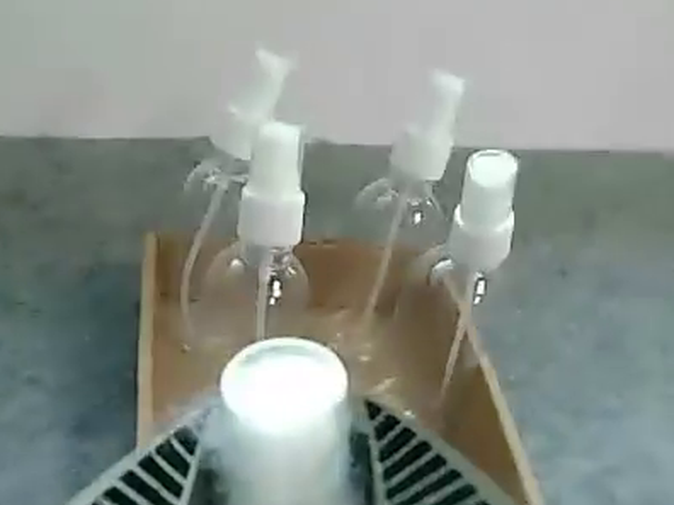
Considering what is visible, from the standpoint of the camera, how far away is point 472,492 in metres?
0.100

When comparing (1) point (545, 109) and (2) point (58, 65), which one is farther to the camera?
(1) point (545, 109)

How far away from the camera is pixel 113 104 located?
22.59 inches

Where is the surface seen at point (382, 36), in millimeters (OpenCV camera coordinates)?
(32, -158, 587)

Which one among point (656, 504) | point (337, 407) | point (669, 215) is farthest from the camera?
point (669, 215)

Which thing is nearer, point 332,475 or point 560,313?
point 332,475

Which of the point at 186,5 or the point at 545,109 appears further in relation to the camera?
the point at 545,109

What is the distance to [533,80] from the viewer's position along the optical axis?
0.646 metres

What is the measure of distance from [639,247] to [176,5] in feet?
1.242

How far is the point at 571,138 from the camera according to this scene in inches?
27.33

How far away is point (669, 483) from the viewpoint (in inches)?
16.83

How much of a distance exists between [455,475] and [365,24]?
0.512 meters

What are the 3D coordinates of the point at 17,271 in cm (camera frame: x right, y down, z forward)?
(-20.2, 1.1, 47.5)

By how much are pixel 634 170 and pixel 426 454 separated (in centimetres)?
63.1

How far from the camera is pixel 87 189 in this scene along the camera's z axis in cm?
55.1

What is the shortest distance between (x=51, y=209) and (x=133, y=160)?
85 millimetres

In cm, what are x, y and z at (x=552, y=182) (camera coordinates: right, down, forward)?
(17.3, -5.5, 64.5)

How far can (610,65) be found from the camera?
2.137 feet

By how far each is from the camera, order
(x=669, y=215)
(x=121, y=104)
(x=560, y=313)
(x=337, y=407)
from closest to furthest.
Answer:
(x=337, y=407) → (x=560, y=313) → (x=121, y=104) → (x=669, y=215)

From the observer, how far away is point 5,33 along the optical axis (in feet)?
1.715

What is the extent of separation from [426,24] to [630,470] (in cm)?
34.1

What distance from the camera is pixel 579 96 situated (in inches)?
26.22

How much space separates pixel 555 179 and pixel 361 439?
22.24 inches
